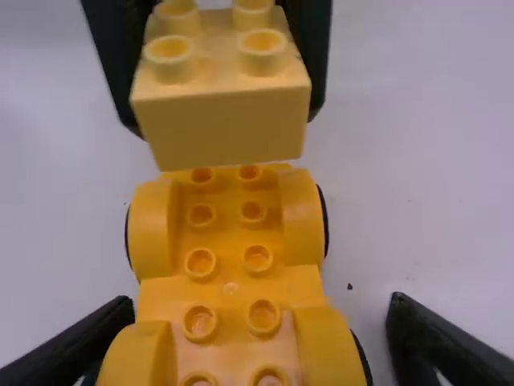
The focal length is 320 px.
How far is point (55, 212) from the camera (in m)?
0.130
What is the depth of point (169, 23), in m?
0.066
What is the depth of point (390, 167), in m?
0.141
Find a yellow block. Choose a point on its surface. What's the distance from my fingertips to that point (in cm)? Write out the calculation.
Where the fingertips would meet: at (260, 312), depth ≈ 9.5 cm
Yellow block: at (220, 96), depth ≈ 5.8 cm
Ahead = object depth - fingertip depth = 5.8 - 9.5 = -3.7 cm
Right of the fingertips ≈ -0.8 cm
Down from the fingertips ≈ -5.3 cm
Total distance = sqrt(ahead^2 + right^2 + down^2) = sqrt((-3.7)^2 + (-0.8)^2 + (-5.3)^2) = 6.5 cm
